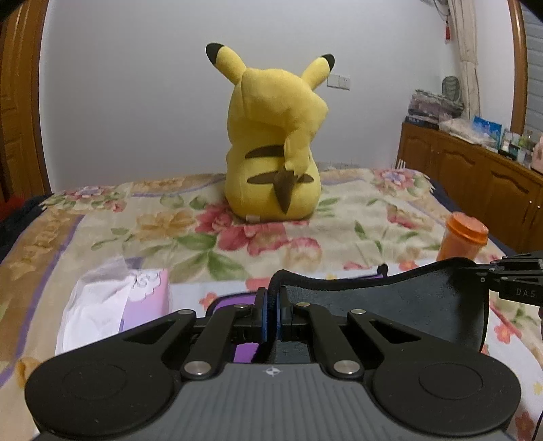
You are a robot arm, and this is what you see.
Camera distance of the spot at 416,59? ~134.2cm.
